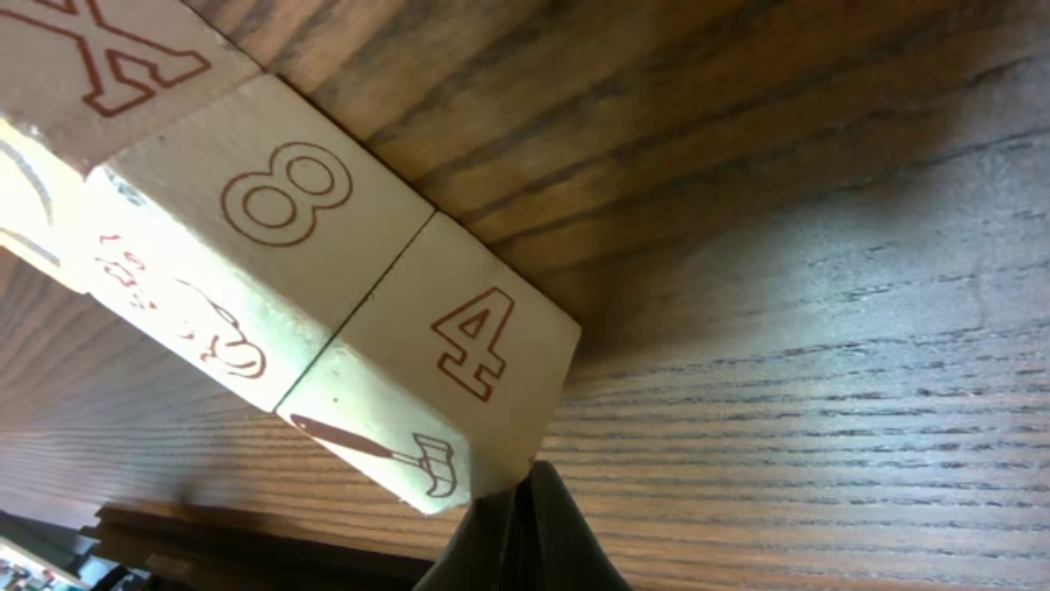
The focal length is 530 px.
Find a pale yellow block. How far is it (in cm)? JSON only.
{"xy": [253, 222], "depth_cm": 6.8}
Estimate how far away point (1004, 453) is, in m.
0.077
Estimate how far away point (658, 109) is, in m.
0.062
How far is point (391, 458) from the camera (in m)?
0.079
